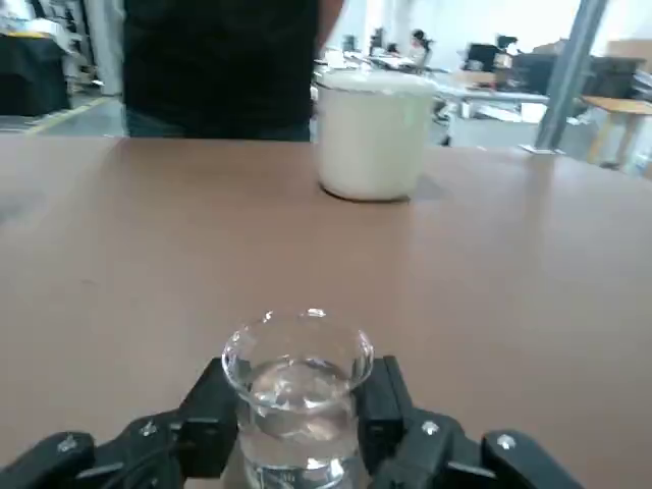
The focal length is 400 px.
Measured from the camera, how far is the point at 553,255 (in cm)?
37.6

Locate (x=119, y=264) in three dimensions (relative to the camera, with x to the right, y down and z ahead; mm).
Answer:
(-164, 12, 307)

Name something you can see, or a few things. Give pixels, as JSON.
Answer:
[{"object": "cup", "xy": [299, 392]}]

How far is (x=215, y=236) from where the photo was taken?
0.36 metres

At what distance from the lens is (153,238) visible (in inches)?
13.80

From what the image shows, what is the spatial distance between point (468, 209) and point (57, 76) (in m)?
5.55

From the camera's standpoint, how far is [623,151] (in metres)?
2.41

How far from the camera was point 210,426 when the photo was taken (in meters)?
0.11

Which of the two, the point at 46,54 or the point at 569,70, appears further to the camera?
the point at 46,54

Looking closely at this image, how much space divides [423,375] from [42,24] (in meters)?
6.96

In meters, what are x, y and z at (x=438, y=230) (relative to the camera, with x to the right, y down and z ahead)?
(0.114, -0.019, 0.410)

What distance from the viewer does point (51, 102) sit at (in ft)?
14.34

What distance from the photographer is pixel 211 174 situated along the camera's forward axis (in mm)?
525

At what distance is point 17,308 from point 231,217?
19.6 cm

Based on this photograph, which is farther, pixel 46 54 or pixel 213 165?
pixel 46 54

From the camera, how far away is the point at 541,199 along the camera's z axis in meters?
0.53

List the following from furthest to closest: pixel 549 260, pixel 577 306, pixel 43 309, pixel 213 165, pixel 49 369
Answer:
pixel 213 165 > pixel 549 260 > pixel 577 306 > pixel 43 309 > pixel 49 369

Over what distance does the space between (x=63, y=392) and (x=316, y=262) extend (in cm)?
19.3
